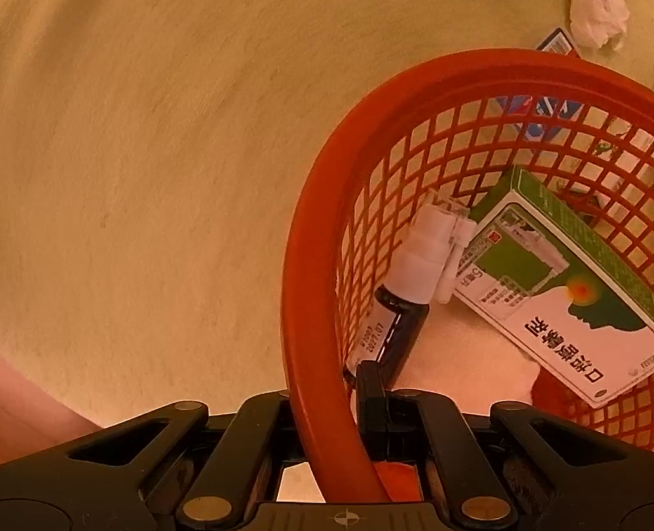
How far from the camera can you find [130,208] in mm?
223

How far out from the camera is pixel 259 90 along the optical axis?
234mm

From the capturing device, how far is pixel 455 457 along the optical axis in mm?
66

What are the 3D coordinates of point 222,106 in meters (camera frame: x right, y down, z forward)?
(-0.056, -0.086, 0.229)

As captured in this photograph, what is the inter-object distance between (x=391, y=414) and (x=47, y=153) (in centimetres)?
22.1

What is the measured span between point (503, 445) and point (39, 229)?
0.786 ft

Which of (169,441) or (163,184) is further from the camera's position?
(163,184)

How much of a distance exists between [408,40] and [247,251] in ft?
0.54

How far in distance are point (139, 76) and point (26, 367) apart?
18.2cm

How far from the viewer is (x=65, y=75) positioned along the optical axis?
0.20 meters

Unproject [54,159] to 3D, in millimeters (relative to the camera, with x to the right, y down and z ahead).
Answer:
(-147, -57, 207)

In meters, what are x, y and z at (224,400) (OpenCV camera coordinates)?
(-0.062, 0.082, 0.261)

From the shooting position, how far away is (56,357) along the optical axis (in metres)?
0.22

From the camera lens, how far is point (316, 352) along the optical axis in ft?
0.27

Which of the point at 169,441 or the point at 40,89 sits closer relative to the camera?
the point at 169,441

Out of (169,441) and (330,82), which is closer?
(169,441)

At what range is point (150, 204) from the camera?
8.92 inches

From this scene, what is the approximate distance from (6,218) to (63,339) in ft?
0.25

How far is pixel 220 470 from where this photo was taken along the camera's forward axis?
6.2 cm

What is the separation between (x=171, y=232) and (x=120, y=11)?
13.1cm

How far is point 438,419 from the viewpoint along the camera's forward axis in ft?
0.27
